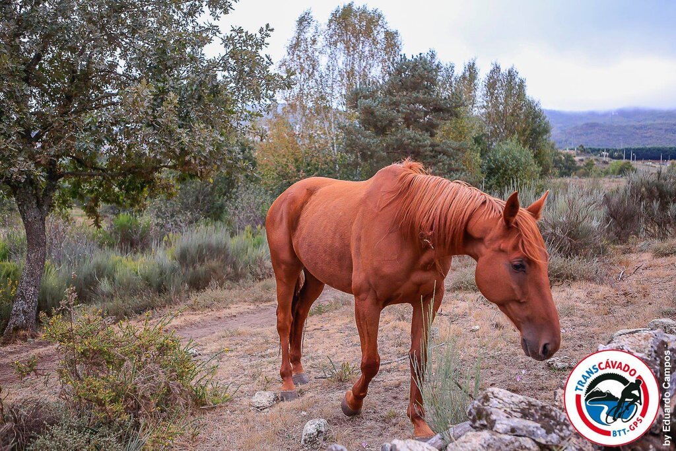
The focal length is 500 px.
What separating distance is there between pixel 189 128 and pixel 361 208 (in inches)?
179

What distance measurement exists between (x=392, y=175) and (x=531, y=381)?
2.09m

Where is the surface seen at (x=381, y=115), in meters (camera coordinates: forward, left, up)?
(18.34, -1.61, 4.02)

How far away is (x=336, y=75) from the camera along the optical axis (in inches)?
1067

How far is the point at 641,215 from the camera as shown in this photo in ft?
33.6

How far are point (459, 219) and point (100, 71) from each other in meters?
6.68

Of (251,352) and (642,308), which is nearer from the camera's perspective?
(642,308)

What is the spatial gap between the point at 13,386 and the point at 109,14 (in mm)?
4971

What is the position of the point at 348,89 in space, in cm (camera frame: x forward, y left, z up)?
(2602, -57, 708)

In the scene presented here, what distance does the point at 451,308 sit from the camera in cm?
720

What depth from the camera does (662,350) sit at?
8.64ft

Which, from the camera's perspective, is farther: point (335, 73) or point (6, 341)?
point (335, 73)

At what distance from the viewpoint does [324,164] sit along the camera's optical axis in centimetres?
2259

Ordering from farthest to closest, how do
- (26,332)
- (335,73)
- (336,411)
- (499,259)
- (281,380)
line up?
(335,73) > (26,332) > (281,380) > (336,411) > (499,259)

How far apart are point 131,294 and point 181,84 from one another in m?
4.17

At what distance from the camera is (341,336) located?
22.3 feet

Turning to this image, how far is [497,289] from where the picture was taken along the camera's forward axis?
286cm

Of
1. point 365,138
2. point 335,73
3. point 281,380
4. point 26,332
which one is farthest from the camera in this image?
point 335,73

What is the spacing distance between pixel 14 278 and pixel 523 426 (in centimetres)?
892

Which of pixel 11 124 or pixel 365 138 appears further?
pixel 365 138

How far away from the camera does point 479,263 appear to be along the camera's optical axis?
9.77 feet

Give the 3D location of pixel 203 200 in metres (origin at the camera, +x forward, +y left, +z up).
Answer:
(16.89, 4.54, 0.85)

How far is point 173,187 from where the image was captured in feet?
28.4
